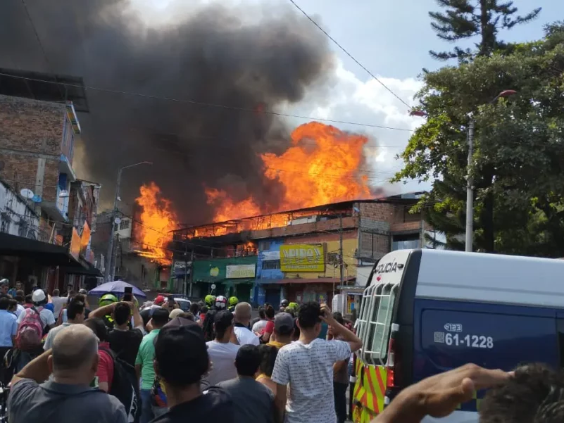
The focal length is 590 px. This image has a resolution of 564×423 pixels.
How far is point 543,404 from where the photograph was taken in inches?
53.0

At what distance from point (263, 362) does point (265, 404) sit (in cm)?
95

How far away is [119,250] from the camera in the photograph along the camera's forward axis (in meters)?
56.6

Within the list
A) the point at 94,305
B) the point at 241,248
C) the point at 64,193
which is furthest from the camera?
the point at 241,248

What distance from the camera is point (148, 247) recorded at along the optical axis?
47.1m

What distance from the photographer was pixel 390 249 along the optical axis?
120ft

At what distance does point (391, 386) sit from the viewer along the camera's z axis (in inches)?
203

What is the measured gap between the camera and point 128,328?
233 inches

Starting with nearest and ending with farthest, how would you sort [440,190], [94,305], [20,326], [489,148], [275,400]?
[275,400], [20,326], [94,305], [489,148], [440,190]

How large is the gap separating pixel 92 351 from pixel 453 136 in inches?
673

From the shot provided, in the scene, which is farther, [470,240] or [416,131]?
[416,131]

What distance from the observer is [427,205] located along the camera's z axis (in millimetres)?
21433

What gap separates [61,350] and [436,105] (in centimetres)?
1700

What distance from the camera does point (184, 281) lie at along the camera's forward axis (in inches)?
1951

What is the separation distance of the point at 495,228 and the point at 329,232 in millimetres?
19354

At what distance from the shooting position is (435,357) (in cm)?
522

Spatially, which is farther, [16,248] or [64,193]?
[64,193]

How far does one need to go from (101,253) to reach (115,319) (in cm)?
5587

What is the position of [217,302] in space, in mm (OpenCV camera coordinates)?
(-1226, 1718, 11192)

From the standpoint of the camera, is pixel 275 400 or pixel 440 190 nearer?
pixel 275 400

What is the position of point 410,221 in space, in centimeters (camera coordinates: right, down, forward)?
(786, 61, 3688)

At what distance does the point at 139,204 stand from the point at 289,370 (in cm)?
3686

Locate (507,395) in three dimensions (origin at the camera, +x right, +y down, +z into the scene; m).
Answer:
(0.52, 0.42, 1.39)
